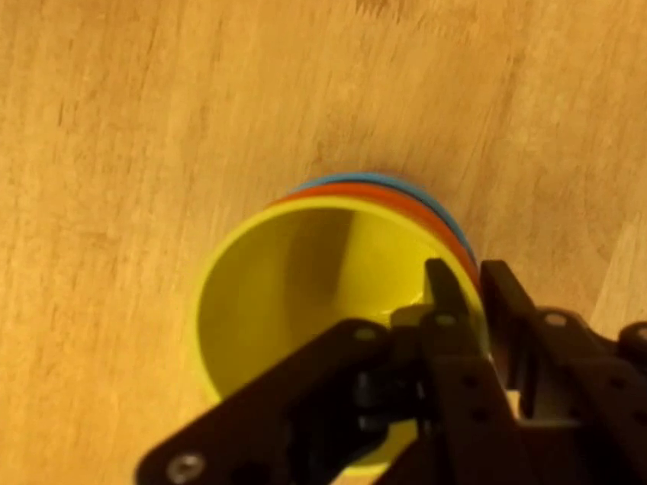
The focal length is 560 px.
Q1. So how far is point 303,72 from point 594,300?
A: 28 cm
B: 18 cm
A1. B

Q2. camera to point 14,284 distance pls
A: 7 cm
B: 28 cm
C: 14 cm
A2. B

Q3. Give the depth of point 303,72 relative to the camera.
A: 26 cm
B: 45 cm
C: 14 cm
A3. A

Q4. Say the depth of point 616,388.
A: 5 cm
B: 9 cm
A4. B

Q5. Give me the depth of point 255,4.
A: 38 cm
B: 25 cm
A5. B

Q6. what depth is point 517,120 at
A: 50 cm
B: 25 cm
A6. B

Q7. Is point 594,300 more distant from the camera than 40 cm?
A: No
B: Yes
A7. A

